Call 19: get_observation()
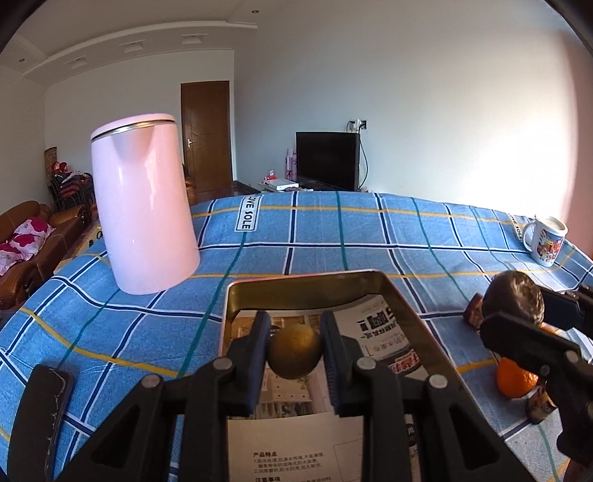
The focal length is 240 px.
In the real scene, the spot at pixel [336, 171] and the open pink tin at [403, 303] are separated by 66 inches, point to point.
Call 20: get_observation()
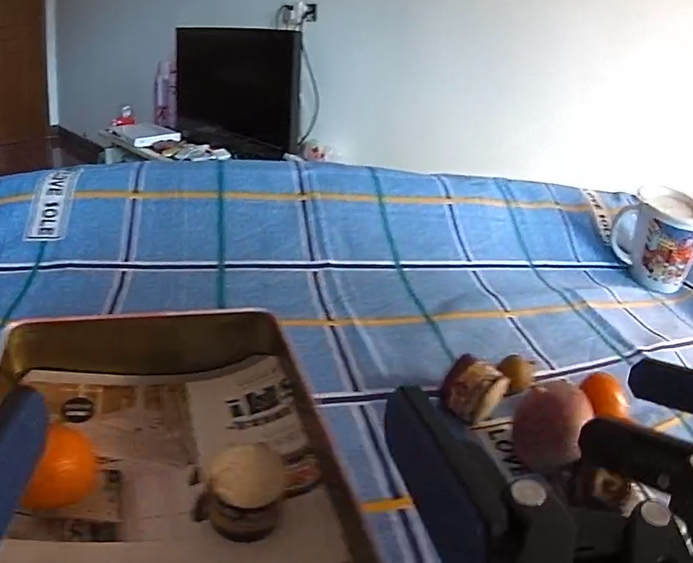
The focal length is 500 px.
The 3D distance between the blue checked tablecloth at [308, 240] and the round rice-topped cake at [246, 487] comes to 11 inches.
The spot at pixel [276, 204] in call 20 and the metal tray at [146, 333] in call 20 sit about 9 inches from each other.
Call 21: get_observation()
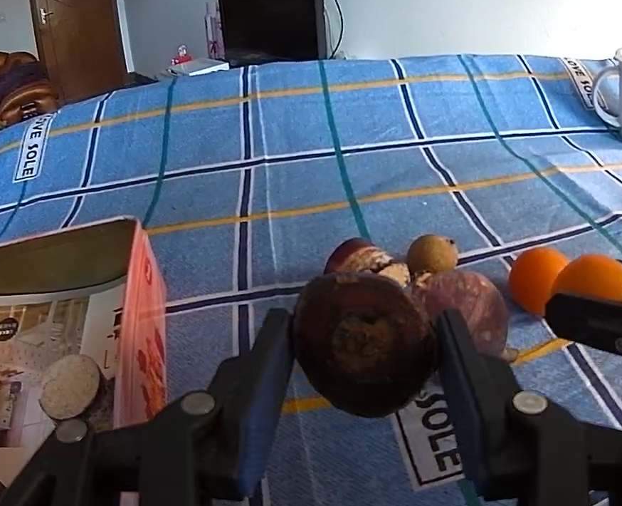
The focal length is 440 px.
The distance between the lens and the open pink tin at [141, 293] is 8 inches.
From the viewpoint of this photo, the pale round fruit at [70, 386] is 6 inches away.
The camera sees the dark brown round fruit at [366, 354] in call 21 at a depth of 4 inches.
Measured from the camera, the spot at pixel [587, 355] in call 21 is 7 inches away.
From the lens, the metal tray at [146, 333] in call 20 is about 10 inches away.
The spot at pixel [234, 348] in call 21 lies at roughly 8 inches from the camera.
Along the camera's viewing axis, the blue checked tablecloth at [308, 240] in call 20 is 17 inches out.
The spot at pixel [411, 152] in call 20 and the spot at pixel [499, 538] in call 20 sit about 62 inches from each other.
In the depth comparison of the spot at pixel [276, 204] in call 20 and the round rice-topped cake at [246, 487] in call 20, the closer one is the round rice-topped cake at [246, 487] in call 20.
